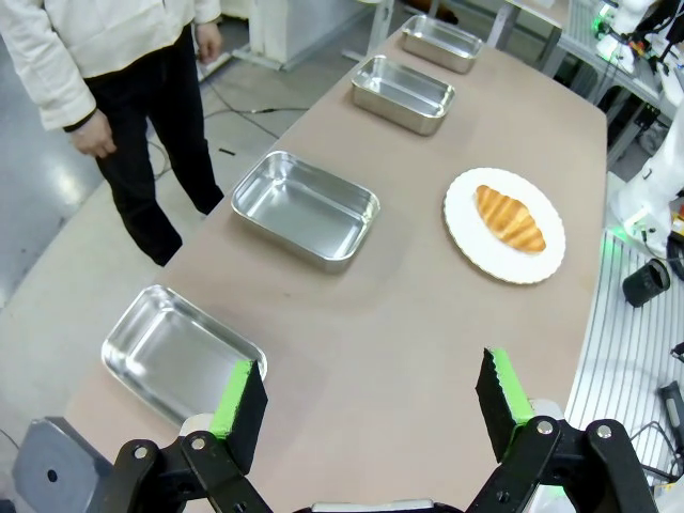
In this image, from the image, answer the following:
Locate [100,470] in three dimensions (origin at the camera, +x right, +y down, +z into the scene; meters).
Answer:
(-0.571, 0.494, 0.697)

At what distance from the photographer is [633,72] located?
0.968 metres

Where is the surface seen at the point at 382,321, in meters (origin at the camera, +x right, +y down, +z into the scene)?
(0.053, 0.077, 0.503)

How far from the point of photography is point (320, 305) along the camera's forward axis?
1.654 feet

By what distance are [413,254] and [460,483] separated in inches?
12.72

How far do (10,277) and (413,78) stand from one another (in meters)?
1.877

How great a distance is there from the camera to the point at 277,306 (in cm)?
49.7

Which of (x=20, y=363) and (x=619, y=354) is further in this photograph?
(x=20, y=363)

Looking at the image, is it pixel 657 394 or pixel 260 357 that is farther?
pixel 657 394

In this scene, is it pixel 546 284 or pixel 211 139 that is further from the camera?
pixel 211 139

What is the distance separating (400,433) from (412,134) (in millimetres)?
505

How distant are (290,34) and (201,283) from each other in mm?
1945

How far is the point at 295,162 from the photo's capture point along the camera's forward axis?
0.547m

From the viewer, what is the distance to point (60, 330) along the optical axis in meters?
1.300

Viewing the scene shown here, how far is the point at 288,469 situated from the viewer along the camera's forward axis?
15.88 inches

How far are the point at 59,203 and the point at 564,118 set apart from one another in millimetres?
2083

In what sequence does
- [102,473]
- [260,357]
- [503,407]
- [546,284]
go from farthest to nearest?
[102,473], [546,284], [260,357], [503,407]

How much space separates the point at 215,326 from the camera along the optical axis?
43.0cm

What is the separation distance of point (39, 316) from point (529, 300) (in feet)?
5.846

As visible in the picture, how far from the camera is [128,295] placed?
55.53 inches

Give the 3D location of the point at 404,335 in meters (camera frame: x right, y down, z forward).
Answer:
(0.082, 0.095, 0.497)

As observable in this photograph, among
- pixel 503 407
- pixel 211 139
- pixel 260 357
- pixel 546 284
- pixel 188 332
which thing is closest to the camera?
pixel 503 407

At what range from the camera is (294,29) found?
6.332 ft
